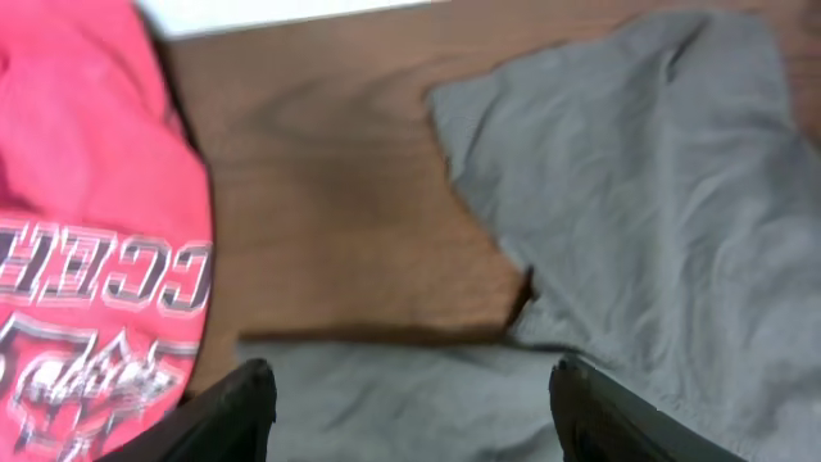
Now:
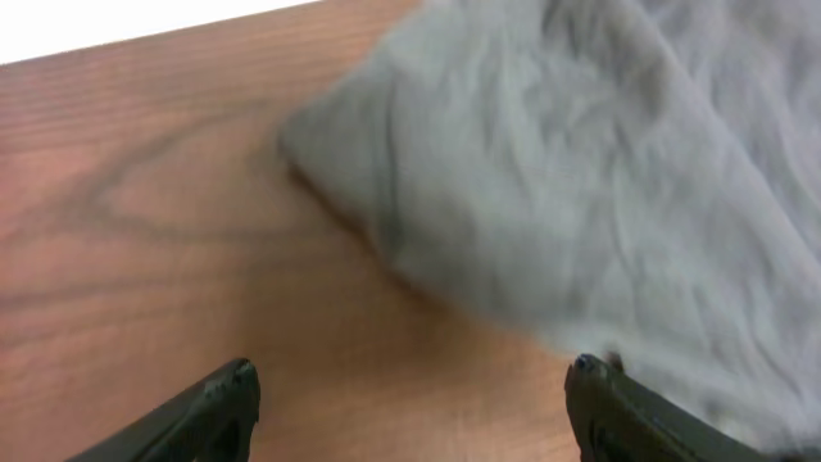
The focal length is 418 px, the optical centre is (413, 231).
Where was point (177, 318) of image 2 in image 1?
[308, 183]
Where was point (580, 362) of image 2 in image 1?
on the gripper
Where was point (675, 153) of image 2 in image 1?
[594, 120]
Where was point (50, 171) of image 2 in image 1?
[233, 99]
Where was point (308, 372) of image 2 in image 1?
[376, 215]
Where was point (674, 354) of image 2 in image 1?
[570, 226]
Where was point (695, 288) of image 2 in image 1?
[589, 194]
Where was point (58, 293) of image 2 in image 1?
[244, 165]
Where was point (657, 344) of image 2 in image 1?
[562, 220]
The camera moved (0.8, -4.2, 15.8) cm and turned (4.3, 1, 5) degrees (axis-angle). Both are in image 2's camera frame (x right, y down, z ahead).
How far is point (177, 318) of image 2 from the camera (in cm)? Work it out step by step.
Same point in image 1: (308, 183)
Lens distortion: small
Without the rotation = (308, 183) rotated by (-4.3, -1, -5) degrees = (298, 224)
Shift in x = 298 - 177 = 121 px
Pixels from centre = 298 - 413 = -115 px
Depth = (focal length * move right - pixels from centre * move ahead) / shift = (418 * 0.8 - (-115) * 15.8) / 121 = (334.4 - (-1817)) / 121 = 2151.4 / 121 = 17.8 cm
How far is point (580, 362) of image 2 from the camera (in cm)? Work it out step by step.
Same point in image 1: it moves with the camera, so can't triangulate
Depth: about 9.0 cm
